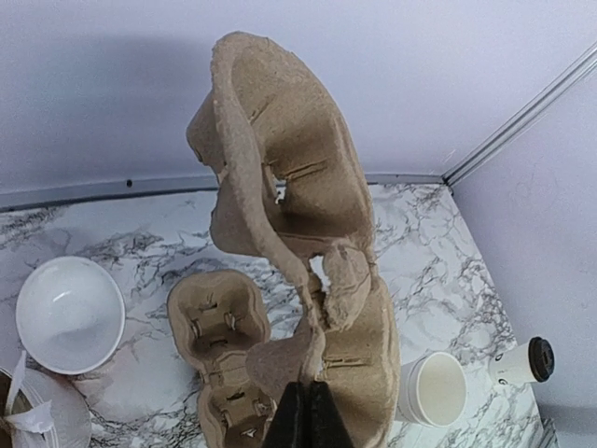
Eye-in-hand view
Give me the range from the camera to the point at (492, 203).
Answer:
70.6 cm
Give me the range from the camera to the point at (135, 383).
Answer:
28.1 cm
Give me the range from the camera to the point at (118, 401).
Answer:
26.1 cm
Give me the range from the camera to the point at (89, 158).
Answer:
33.3 cm
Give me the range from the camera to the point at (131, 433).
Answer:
25.1 cm
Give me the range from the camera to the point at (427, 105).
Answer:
48.6 cm
